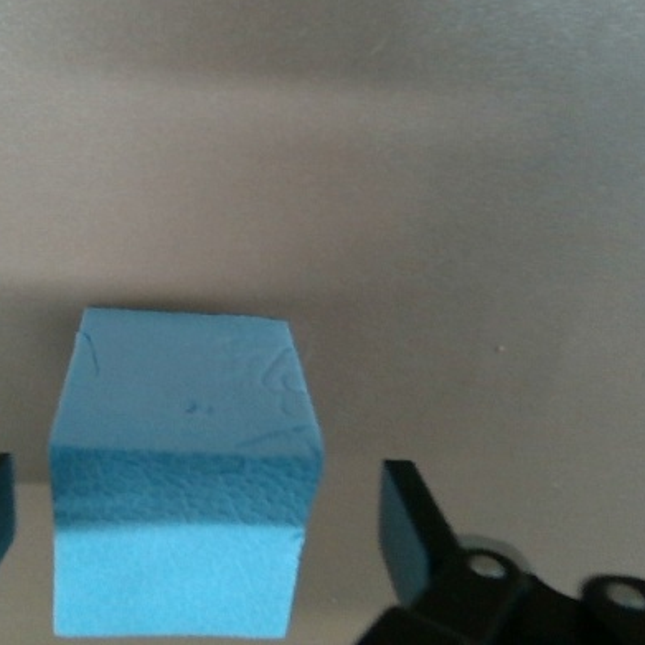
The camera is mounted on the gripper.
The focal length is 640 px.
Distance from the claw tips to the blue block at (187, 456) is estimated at four centimetres.
